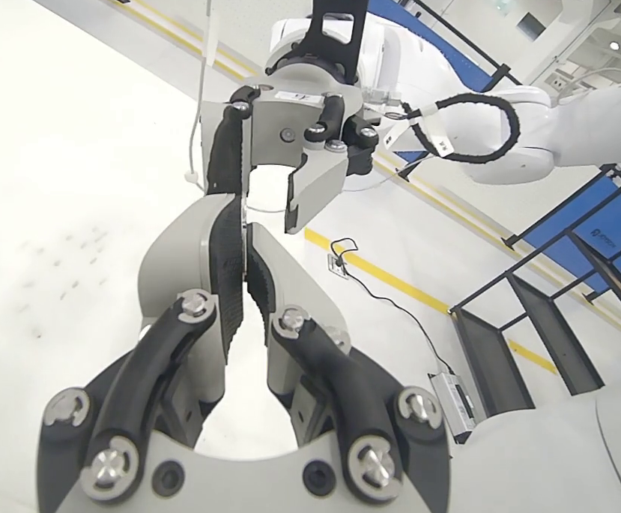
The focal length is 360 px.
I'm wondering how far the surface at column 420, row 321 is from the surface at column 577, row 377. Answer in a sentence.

The surface at column 577, row 377 and the surface at column 420, row 321 are 733 mm apart.

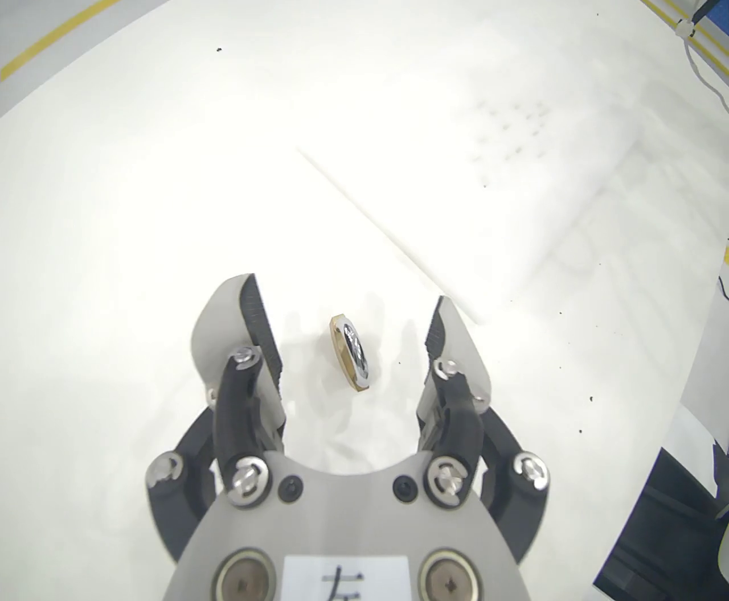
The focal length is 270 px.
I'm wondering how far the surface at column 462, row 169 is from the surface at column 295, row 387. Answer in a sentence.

The surface at column 295, row 387 and the surface at column 462, row 169 are 213 mm apart.

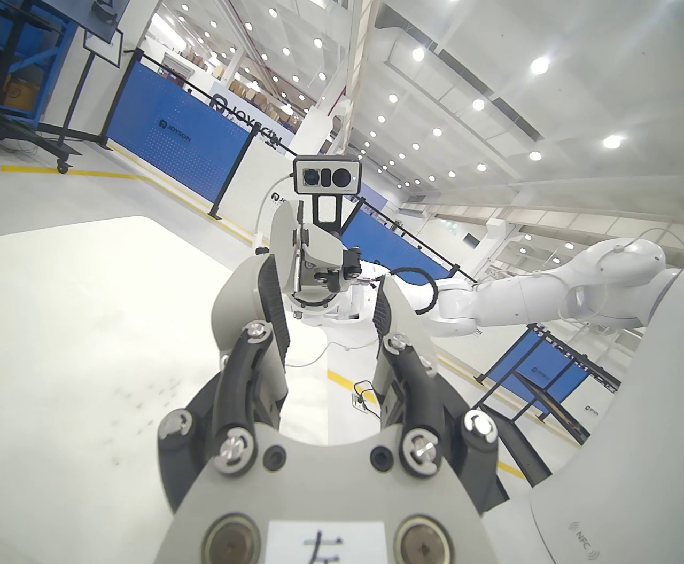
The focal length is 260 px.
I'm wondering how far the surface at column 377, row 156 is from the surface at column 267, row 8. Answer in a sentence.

The surface at column 267, row 8 and the surface at column 377, row 156 are 3559 mm apart.

